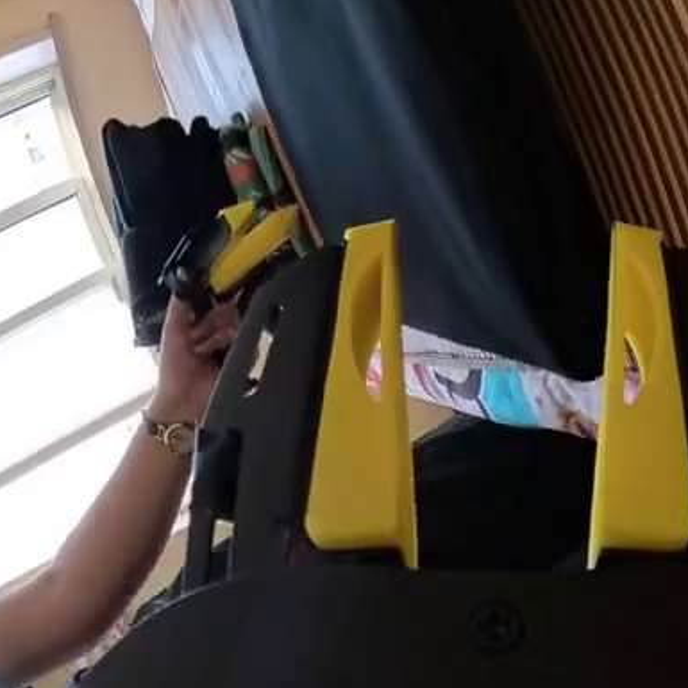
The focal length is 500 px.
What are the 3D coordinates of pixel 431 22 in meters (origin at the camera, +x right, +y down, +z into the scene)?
(0.027, -0.119, 0.161)

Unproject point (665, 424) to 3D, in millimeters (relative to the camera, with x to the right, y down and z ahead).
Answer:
(47, 14, 66)

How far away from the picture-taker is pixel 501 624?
5.1cm

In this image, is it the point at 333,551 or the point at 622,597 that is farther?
the point at 333,551

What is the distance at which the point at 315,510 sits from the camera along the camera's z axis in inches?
2.84

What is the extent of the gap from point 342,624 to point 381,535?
1.6 cm

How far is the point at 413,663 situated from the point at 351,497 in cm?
2.7

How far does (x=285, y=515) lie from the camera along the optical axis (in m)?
0.07

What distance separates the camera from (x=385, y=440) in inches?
3.04

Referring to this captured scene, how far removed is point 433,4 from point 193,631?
195 millimetres

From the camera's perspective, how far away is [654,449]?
0.06 meters

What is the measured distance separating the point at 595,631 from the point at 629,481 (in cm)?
2.4

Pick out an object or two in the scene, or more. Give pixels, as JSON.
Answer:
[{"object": "pants", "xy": [388, 27]}]

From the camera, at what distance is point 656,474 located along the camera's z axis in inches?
2.41

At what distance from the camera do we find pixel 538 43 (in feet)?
0.62

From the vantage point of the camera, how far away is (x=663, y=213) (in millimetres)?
179
